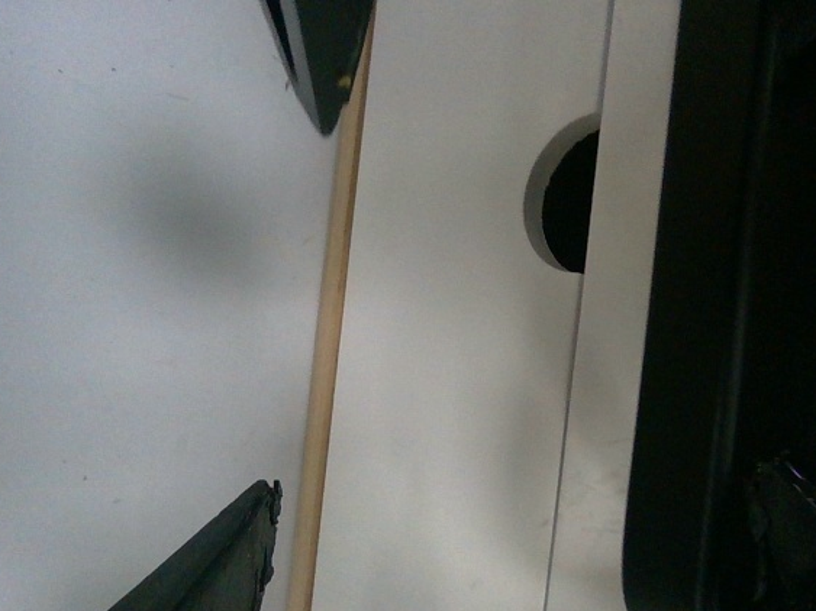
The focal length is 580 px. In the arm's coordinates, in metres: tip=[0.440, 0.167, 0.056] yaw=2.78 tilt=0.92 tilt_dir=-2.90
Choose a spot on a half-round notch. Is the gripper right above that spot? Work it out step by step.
Half-round notch: pixel (565, 196)
Where the gripper would land: (163, 398)
Error right in the picture ≈ 0.057 m
Error up in the picture ≈ 0.062 m
Picture right, in the arm's axes = (cos(yaw), sin(yaw)) = (cos(2.78), sin(2.78)) = (-0.935, 0.354)
Picture up, in the arm's axes = (-sin(yaw), cos(yaw)) = (-0.354, -0.935)
Move = error right × picture right + error up × picture up = 0.057 × (-0.935, 0.354) + 0.062 × (-0.354, -0.935) = (-0.075, -0.038) m
Goal = tip + move = (0.440, 0.167) + (-0.075, -0.038) = (0.365, 0.129) m
Distance to move = √((-0.075)² + (-0.038)²) = 0.084 m
Lined up (within 0.02 m)? 0.084 ≥ 0.02, so no
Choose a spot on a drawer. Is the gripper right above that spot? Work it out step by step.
Drawer: pixel (618, 361)
Where the gripper would land: (163, 398)
Error right in the picture ≈ 0.046 m
Error up in the picture ≈ 0.020 m
Picture right, in the arm's axes = (cos(yaw), sin(yaw)) = (cos(2.78), sin(2.78)) = (-0.935, 0.354)
Picture up, in the arm's axes = (-sin(yaw), cos(yaw)) = (-0.354, -0.935)
Move = error right × picture right + error up × picture up = 0.046 × (-0.935, 0.354) + 0.020 × (-0.354, -0.935) = (-0.050, -0.002) m
Goal = tip + move = (0.440, 0.167) + (-0.050, -0.002) = (0.390, 0.165) m
Distance to move = √((-0.050)² + (-0.002)²) = 0.050 m
Lined up (within 0.02 m)? 0.050 ≥ 0.02, so no
